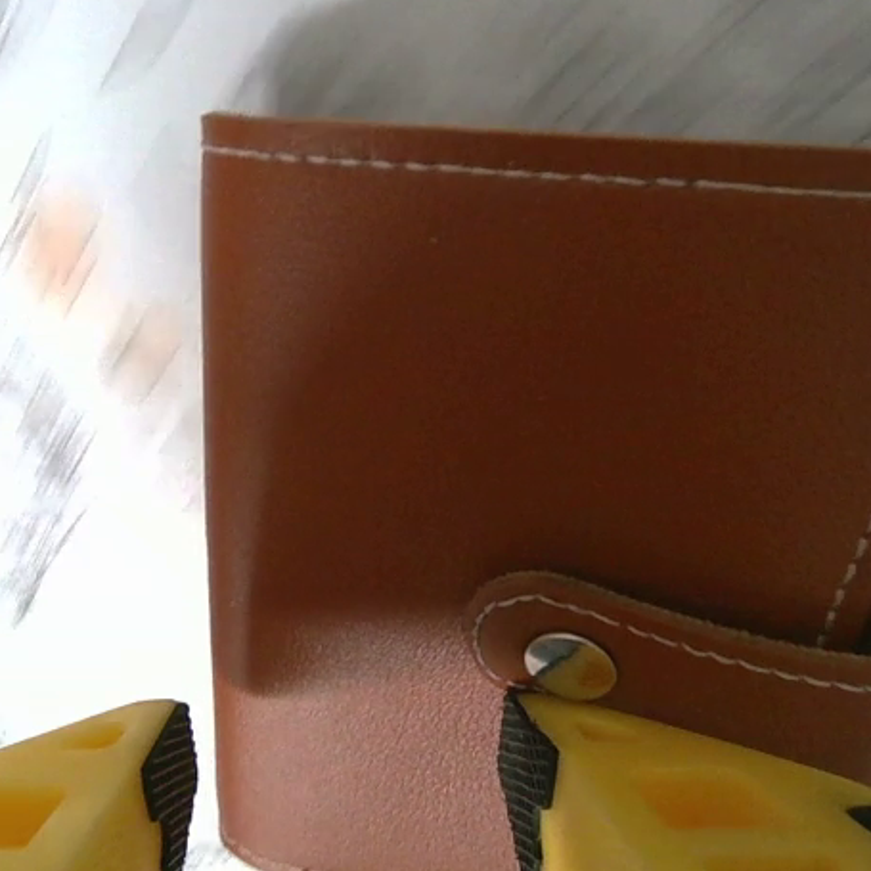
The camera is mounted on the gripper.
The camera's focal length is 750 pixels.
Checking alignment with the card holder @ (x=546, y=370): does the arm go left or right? right
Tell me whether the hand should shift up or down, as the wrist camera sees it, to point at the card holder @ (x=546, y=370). up
